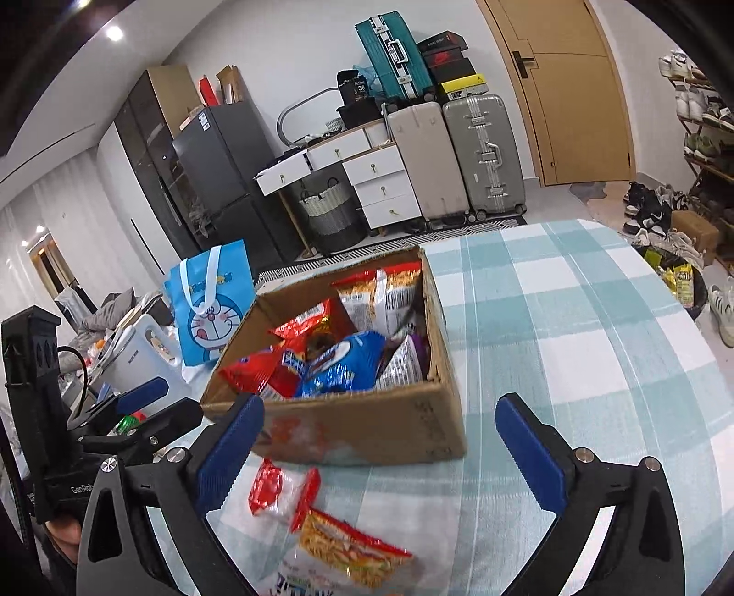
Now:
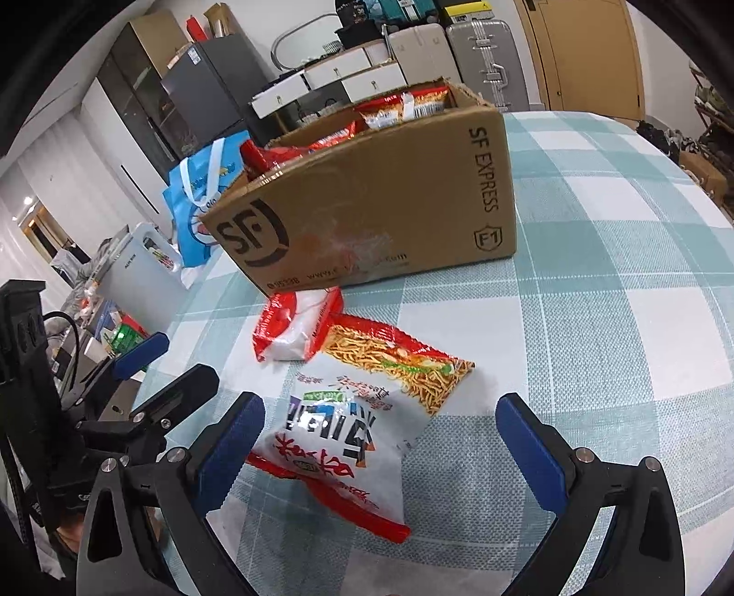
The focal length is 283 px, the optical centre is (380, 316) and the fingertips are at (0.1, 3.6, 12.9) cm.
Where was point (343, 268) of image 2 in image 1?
[317, 458]
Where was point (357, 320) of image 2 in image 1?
[326, 514]
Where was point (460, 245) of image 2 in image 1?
[415, 454]
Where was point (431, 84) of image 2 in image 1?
[406, 253]
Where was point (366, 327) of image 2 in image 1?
[333, 521]
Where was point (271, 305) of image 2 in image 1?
[261, 476]
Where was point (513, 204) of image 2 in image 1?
[459, 431]
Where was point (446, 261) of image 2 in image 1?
[404, 462]
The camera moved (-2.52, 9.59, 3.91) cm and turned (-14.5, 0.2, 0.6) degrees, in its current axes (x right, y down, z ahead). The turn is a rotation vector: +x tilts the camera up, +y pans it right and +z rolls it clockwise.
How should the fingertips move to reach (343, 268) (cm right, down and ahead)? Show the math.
Match in image 1: (317, 458)
Lens distortion: too large to triangulate
Depth by eye: about 19.4 cm
Right of the camera = (x - centre x) * depth / focal length = (343 - 380) * 19.4 / 283 = -2.5 cm
Down from the camera = (y - centre y) * depth / focal length = (268 - 316) * 19.4 / 283 = -3.3 cm
From the fingertips = (right, down, depth) - fingertips = (-2.5, -3.3, 19.4) - (0.1, 3.6, 12.9) = (-2.6, -6.9, 6.5) cm
If I closed now, would that point be between the fingertips? no
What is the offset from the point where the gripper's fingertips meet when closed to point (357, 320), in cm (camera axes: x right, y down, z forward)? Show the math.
Match in image 1: (326, 514)
Lens distortion: too large to triangulate
Depth by eye: about 15.3 cm
Right of the camera = (x - centre x) * depth / focal length = (357 - 380) * 15.3 / 283 = -1.2 cm
Down from the camera = (y - centre y) * depth / focal length = (320 - 316) * 15.3 / 283 = 0.2 cm
From the fingertips = (right, down, depth) - fingertips = (-1.2, 0.2, 15.3) - (0.1, 3.6, 12.9) = (-1.3, -3.4, 2.4) cm
If I closed now, would that point be between the fingertips? no
